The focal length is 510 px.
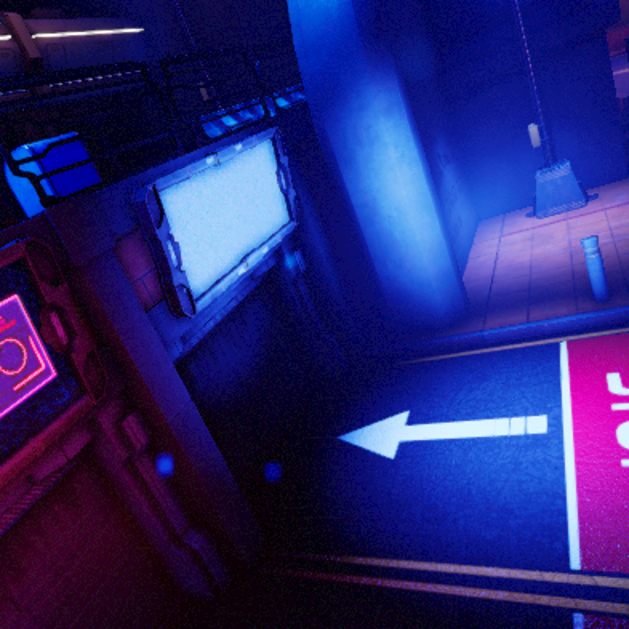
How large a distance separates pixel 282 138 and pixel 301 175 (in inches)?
49.8

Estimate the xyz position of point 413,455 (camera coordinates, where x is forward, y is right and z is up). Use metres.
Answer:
(7.30, 1.32, -1.99)

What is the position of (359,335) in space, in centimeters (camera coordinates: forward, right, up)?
(1055, 81, -46)

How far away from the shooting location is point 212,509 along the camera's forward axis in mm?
5798

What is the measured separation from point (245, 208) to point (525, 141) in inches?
382

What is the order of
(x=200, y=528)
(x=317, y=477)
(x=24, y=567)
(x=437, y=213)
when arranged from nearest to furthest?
(x=24, y=567) → (x=200, y=528) → (x=317, y=477) → (x=437, y=213)

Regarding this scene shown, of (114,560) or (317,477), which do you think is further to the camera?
(317,477)

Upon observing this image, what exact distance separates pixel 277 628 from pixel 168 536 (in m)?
1.59

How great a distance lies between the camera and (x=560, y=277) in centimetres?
1032

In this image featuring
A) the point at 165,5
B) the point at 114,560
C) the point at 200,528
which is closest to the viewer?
the point at 114,560

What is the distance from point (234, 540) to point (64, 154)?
5.11 metres

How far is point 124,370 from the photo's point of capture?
5212 millimetres

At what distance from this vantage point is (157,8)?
14341 mm

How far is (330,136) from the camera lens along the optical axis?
30.2 ft

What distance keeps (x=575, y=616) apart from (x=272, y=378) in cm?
554

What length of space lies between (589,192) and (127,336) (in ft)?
42.1

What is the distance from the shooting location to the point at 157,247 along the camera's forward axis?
552cm

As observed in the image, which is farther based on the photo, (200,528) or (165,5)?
(165,5)

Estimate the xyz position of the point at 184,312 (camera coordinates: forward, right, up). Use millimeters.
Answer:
(5776, -1528, 8)

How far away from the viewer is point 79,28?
490 inches

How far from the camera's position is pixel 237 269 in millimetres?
6957

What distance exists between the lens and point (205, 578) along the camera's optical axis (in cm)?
593

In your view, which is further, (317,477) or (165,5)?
(165,5)
